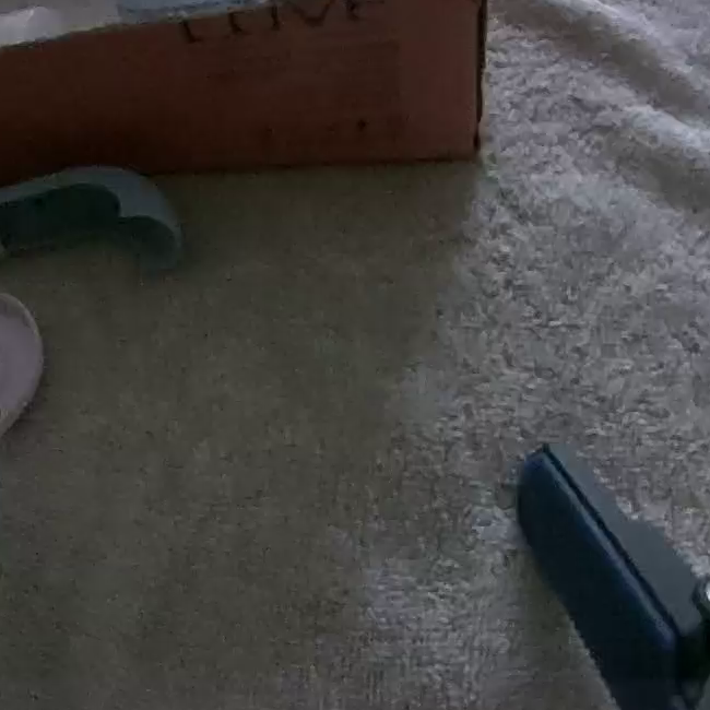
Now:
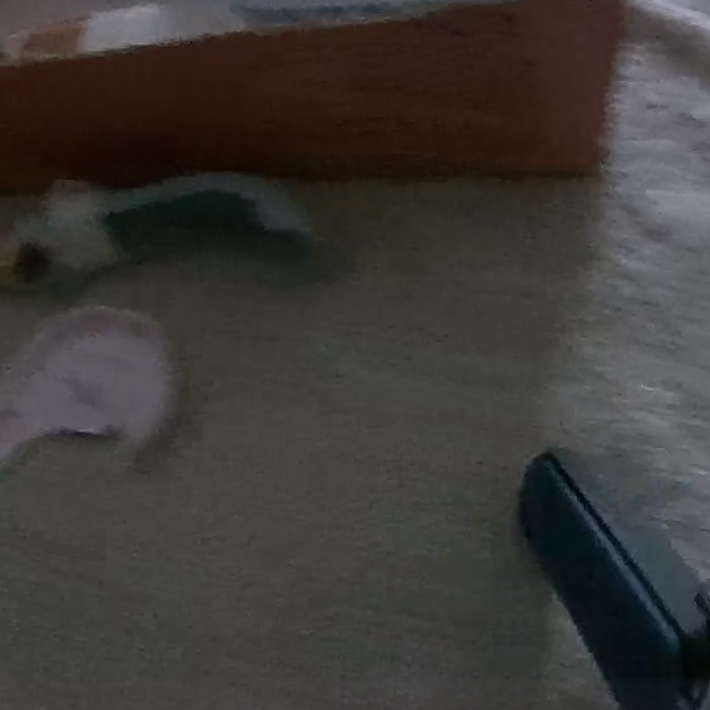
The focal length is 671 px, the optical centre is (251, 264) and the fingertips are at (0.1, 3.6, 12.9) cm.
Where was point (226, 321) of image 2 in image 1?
[97, 308]
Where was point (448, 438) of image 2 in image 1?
[303, 424]
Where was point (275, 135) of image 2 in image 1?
[148, 129]
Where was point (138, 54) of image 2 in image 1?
[17, 52]
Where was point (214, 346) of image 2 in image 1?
[86, 333]
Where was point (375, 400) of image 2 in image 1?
[232, 385]
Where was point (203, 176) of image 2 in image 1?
[79, 171]
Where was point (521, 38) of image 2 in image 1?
[383, 22]
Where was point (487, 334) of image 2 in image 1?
[347, 320]
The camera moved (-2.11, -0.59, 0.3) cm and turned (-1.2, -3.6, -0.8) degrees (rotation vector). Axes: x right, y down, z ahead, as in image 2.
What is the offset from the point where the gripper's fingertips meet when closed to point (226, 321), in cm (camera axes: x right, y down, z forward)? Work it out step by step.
Same point in image 1: (97, 308)
Lens distortion: small
With the camera's turn undone = (97, 308) rotated by (1.2, 3.6, 0.8) degrees = (140, 292)
Disparity in x = 140 − 226 = -86 px
Pixels from centre = 140 − 251 = -111 px
Depth = (focal length × move right − pixels from centre × move ahead) ÷ disparity = (671 × (-2.11) − (-111) × 0.3) ÷ (-86) = (-1415.81 − (-33.3)) ÷ (-86) = -1382.51 ÷ (-86) = 16.1 cm
Right of the camera = (x − centre x) × depth ÷ focal length = (226 − 251) × 16.1 ÷ 671 = -0.6 cm
Down from the camera = (y − centre y) × depth ÷ focal length = (321 − 264) × 16.1 ÷ 671 = 1.4 cm
From the fingertips = (right, down, depth) − fingertips = (-0.6, 1.4, 16.1) − (0.1, 3.6, 12.9) = (-0.7, -2.2, 3.2) cm
Between the fingers? no
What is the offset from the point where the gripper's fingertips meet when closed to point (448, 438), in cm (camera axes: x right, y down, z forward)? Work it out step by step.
Same point in image 1: (303, 424)
Lens distortion: too large to triangulate
Depth by eye ≈ 12.3 cm
Right of the camera ≈ 3.8 cm
Down from the camera ≈ 3.4 cm
From the fingertips = (right, down, depth) − fingertips = (3.8, 3.4, 12.3) − (0.1, 3.6, 12.9) = (3.7, -0.2, -0.6) cm
Between the fingers? maybe
